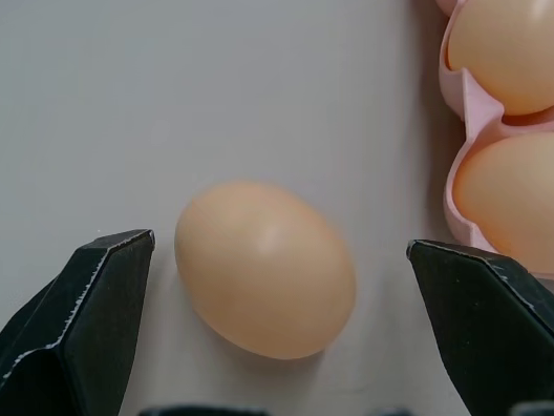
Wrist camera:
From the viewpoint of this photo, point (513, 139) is 4.8 inches away.
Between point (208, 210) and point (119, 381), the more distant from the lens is point (208, 210).
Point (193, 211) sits 3.9 inches from the camera.
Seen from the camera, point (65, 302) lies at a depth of 2.4 inches.
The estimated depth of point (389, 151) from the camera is 5.8 inches.
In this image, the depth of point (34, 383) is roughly 2.1 inches.
